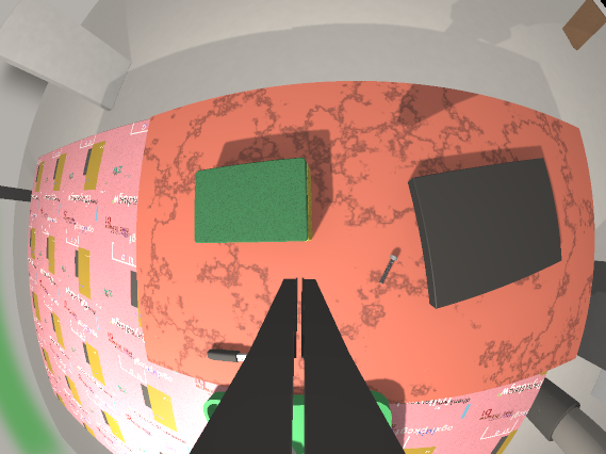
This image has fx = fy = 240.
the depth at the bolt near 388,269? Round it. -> Somewhere near 0.21 m.
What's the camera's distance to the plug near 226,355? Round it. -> About 0.23 m.
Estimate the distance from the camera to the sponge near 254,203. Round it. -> Roughly 0.21 m.
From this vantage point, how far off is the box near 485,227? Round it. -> Roughly 0.18 m.
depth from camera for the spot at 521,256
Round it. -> Around 0.17 m.
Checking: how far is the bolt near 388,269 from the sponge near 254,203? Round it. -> Estimated: 0.14 m.
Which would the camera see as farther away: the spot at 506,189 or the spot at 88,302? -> It's the spot at 88,302.
